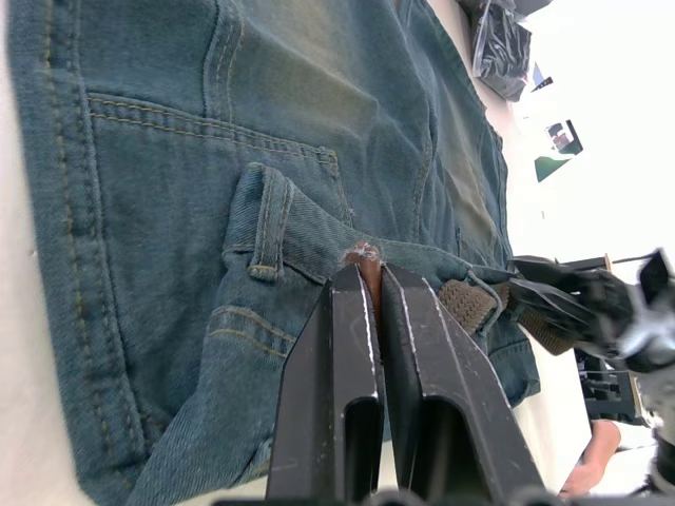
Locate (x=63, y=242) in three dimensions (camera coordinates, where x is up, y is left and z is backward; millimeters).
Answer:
(3, 82, -123)

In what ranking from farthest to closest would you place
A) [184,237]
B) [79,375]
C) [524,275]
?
[524,275] → [184,237] → [79,375]

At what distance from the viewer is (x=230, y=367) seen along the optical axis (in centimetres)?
13.9

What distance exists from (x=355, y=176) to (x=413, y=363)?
20.8cm

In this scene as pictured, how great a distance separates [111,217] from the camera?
13.4cm

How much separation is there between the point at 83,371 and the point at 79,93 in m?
0.088

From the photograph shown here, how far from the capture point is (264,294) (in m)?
0.161

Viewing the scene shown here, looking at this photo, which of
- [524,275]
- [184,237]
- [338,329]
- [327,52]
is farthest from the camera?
[524,275]

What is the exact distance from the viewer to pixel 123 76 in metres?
0.147

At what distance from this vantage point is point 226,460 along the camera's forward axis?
13.1 centimetres

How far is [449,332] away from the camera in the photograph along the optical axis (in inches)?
2.75

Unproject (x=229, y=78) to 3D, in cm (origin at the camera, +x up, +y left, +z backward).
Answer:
(8.0, 4.9, -18.9)

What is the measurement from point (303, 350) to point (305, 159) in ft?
0.554

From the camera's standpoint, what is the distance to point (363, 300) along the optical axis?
3.02 inches

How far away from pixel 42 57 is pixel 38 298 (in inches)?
2.94

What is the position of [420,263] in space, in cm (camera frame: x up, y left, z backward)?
(-0.6, -5.2, -26.2)

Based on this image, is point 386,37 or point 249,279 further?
point 386,37

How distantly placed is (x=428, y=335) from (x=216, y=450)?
9.4 centimetres

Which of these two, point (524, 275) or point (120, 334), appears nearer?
point (120, 334)

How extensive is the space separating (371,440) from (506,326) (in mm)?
345

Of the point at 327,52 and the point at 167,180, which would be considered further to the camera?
the point at 327,52

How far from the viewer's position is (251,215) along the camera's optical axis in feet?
0.559

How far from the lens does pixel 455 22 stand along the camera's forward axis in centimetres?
55.4
